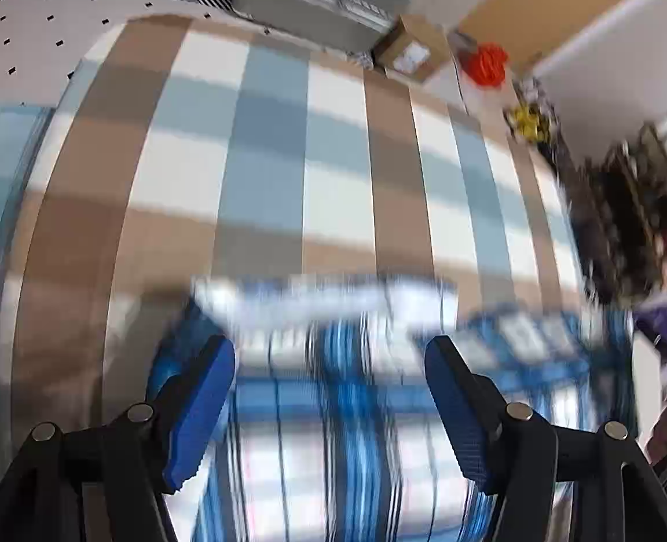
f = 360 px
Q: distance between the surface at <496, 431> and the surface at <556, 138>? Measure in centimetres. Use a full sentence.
Taking depth into account, the surface at <496, 431> and the surface at <556, 138> are 190.7 cm apart.
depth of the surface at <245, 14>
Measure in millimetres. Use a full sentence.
The estimated depth of the surface at <245, 14> from the camera is 832 mm.
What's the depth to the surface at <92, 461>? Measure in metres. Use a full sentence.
The distance between the lens and the surface at <92, 461> is 0.062 m.
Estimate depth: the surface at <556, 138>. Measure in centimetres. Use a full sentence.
The z-distance from the camera to the surface at <556, 138> is 147.7 cm.
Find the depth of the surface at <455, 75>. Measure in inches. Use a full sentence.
In this image, the depth of the surface at <455, 75> is roughly 53.4 in.
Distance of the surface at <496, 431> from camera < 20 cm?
yes
